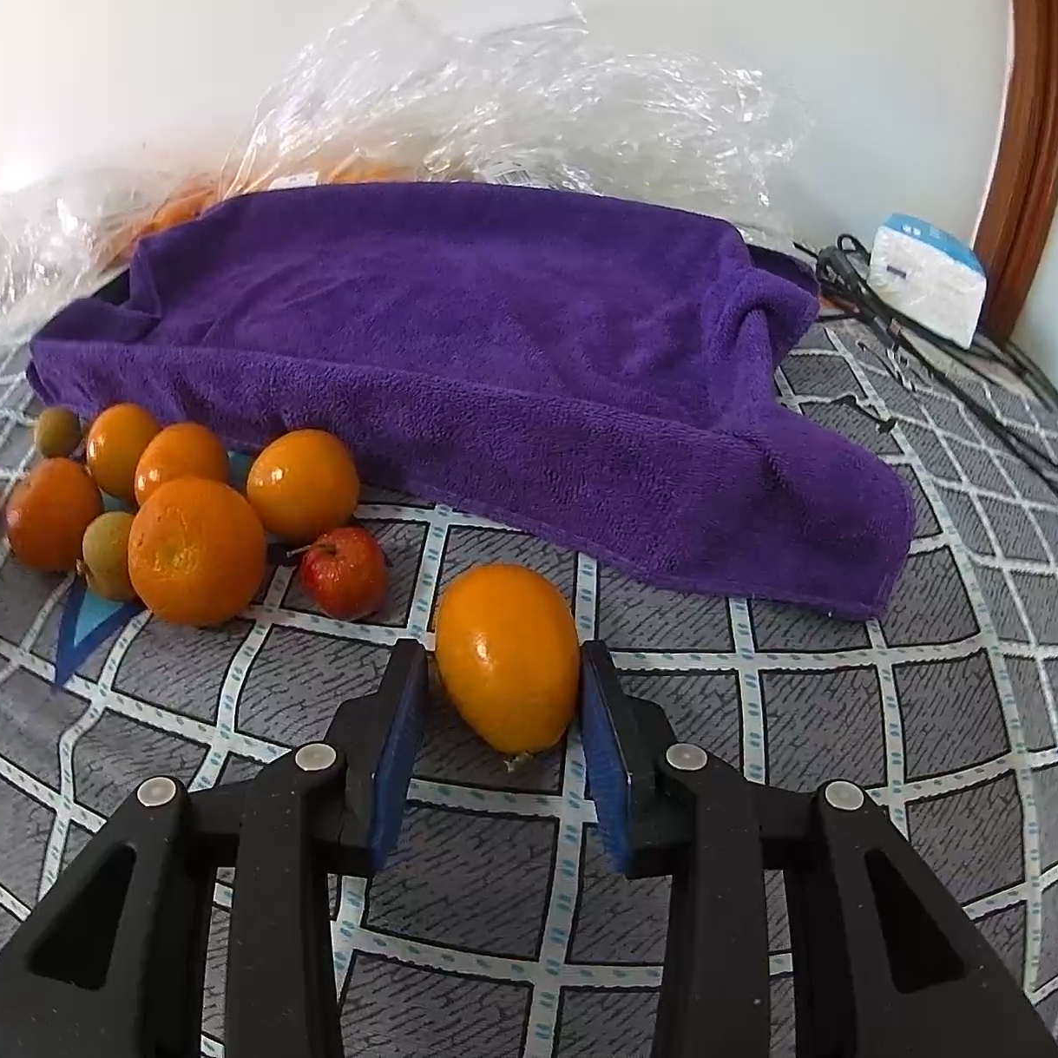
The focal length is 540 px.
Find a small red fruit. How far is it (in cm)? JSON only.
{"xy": [345, 571], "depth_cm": 12.5}
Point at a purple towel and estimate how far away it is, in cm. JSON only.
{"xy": [490, 356], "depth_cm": 19.9}
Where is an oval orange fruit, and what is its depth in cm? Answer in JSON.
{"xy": [509, 655], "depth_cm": 10.3}
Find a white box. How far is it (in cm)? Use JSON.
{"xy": [929, 278], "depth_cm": 24.2}
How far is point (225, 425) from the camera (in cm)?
16.3
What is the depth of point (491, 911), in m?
0.09
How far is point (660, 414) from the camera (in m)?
0.17
